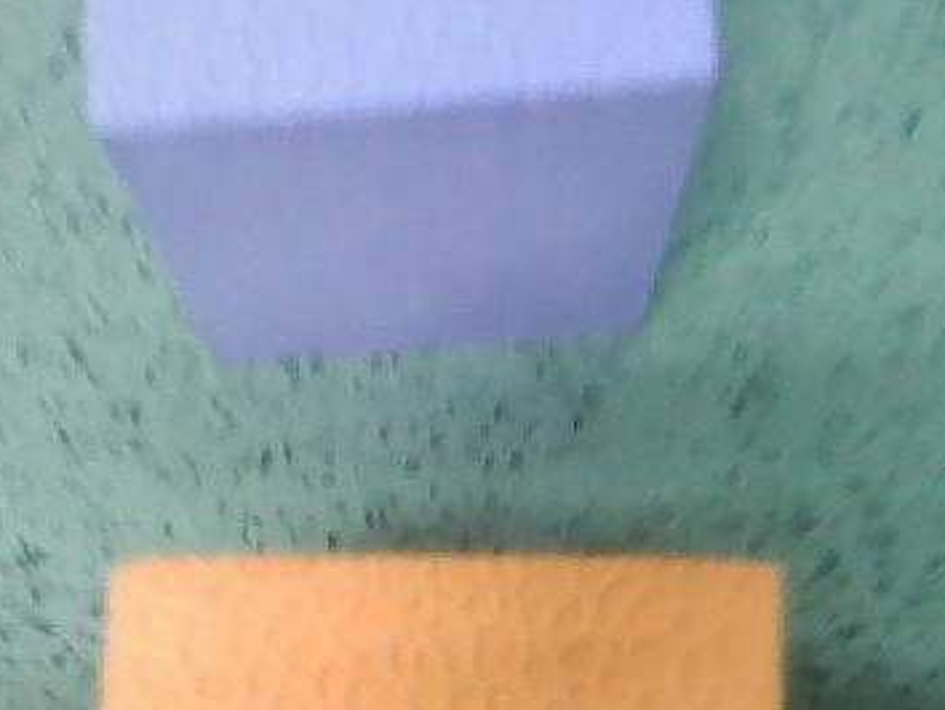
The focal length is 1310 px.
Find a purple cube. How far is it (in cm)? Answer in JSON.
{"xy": [375, 150], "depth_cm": 12.9}
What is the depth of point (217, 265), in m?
0.151
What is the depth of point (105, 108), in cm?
12.5
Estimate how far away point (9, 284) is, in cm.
18.8
